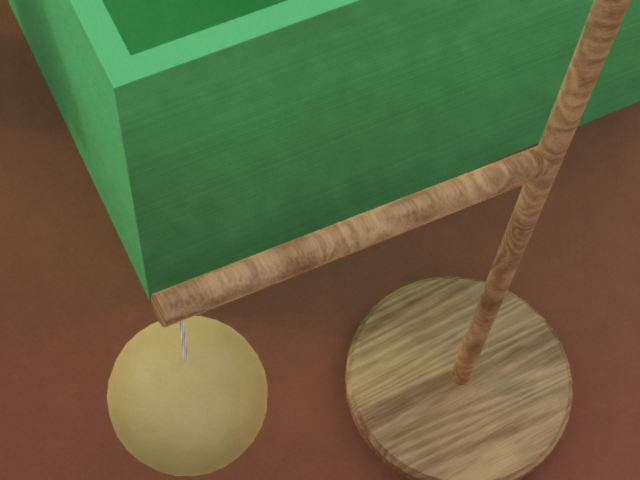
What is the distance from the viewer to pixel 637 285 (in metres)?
0.750

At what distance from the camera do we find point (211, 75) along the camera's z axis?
0.561 m

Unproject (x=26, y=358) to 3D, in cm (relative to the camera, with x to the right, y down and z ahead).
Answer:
(-17.2, 7.0, 70.6)

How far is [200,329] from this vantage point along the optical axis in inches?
19.20

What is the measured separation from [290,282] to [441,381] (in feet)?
0.370

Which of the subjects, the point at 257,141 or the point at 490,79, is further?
the point at 490,79

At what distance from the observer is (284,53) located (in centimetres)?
57.4

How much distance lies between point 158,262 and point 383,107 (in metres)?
0.157

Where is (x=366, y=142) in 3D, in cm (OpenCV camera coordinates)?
(2.7, -5.6, 68.6)

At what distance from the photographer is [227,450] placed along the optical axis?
1.586 ft

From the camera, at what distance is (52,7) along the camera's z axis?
2.049 ft

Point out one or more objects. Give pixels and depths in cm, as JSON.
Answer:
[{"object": "ball", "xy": [187, 397], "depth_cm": 47.0}]

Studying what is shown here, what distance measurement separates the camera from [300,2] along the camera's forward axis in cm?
56.3

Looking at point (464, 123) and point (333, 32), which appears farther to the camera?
point (464, 123)

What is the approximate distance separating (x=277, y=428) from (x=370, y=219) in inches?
10.63

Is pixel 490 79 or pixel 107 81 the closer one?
pixel 107 81

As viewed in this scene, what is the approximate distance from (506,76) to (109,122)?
0.241 metres

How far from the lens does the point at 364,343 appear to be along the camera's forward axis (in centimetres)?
70.7
